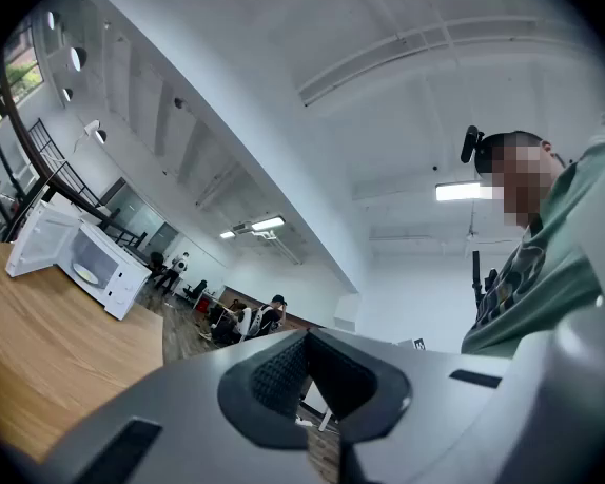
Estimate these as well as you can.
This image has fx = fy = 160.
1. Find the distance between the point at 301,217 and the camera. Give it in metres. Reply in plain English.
Measured from the camera, the point at 301,217 is 1.613 metres away.
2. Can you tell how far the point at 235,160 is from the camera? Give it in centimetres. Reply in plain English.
The z-distance from the camera to the point at 235,160 is 298.1 centimetres.
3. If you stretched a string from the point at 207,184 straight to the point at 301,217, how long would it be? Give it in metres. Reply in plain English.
A straight line from the point at 207,184 to the point at 301,217 would be 4.260 metres long.
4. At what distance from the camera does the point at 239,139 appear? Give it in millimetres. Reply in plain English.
From the lens, the point at 239,139 is about 1132 millimetres away.
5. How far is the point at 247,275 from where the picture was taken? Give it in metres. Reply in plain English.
The estimated depth of the point at 247,275 from the camera is 5.133 metres.
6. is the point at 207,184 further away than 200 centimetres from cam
yes
